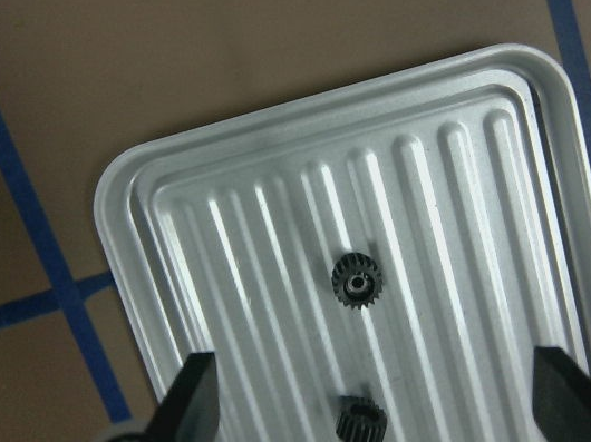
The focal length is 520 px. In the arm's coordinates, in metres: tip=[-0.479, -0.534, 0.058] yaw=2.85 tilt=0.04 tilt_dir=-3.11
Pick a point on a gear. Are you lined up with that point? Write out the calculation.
Gear: pixel (357, 281)
Spot straight below the gripper: (357, 300)
Gap right in the picture ≈ 0.001 m
Gap up in the picture ≈ 0.007 m
Picture right, in the arm's axes = (cos(yaw), sin(yaw)) = (cos(2.85), sin(2.85)) = (-0.958, 0.287)
Picture up, in the arm's axes = (-sin(yaw), cos(yaw)) = (-0.287, -0.958)
Move = gap right × picture right + gap up × picture up = 0.001 × (-0.958, 0.287) + 0.007 × (-0.287, -0.958) = (-0.003, -0.006) m
Goal = tip + move = (-0.479, -0.534) + (-0.003, -0.006) = (-0.482, -0.540) m
Distance to move = √((-0.003)² + (-0.006)²) = 0.007 m
Lined up (within 0.02 m)? 0.007 < 0.02, so yes
